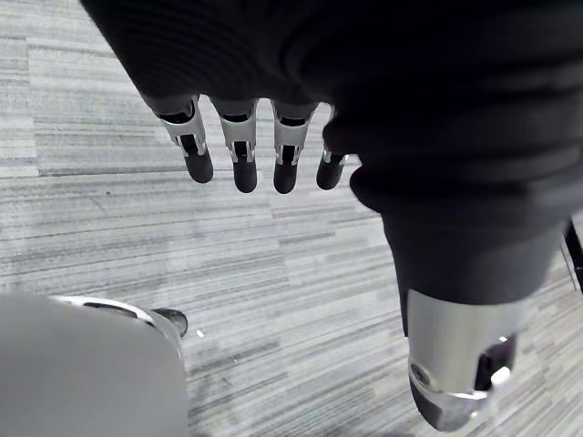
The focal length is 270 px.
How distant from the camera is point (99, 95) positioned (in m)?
0.59

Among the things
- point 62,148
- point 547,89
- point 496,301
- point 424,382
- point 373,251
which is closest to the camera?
point 547,89

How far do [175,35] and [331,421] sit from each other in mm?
728

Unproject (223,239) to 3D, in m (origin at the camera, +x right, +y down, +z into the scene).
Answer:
(-0.171, 0.029, 0.620)

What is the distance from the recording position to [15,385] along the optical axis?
0.11 metres

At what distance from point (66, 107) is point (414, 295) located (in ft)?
2.46

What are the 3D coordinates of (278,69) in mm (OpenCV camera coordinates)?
(-5, -38, 67)

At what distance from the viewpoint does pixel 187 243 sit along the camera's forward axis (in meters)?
0.59

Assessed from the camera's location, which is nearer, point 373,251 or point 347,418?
point 347,418

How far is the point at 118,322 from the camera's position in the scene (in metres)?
0.16

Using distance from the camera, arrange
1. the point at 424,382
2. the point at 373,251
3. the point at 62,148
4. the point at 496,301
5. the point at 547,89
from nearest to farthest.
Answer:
the point at 547,89, the point at 496,301, the point at 424,382, the point at 62,148, the point at 373,251

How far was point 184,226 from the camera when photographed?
59.4 cm

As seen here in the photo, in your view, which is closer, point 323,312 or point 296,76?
point 296,76

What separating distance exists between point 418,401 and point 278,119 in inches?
5.39

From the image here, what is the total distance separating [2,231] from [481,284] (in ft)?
2.25

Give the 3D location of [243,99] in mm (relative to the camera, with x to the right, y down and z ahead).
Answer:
(-18, -41, 89)

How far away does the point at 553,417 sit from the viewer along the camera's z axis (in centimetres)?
91.8

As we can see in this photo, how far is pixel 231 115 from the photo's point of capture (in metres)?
0.12

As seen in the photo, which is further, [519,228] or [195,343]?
[195,343]

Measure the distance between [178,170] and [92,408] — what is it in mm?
567

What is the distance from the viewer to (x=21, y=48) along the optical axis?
1.814 feet

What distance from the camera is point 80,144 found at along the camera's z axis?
0.56 meters

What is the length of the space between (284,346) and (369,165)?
61.7 centimetres
